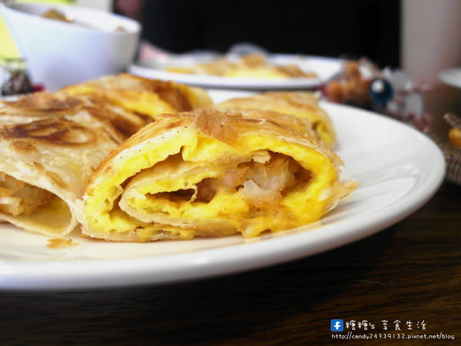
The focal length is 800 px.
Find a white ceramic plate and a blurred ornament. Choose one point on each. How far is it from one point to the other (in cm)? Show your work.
White ceramic plate: pixel (247, 83), depth ≈ 64.7 cm
Blurred ornament: pixel (379, 91), depth ≈ 62.4 cm
Offset in the image plane ≈ 10.4 cm
Depth offset = 64.7 - 62.4 = 2.3 cm
Distance = √(offset in the image plane² + depth offset²) = √(10.4² + 2.3²) = 10.7 cm
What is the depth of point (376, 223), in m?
0.33
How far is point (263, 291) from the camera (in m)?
0.34
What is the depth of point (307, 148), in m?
0.35
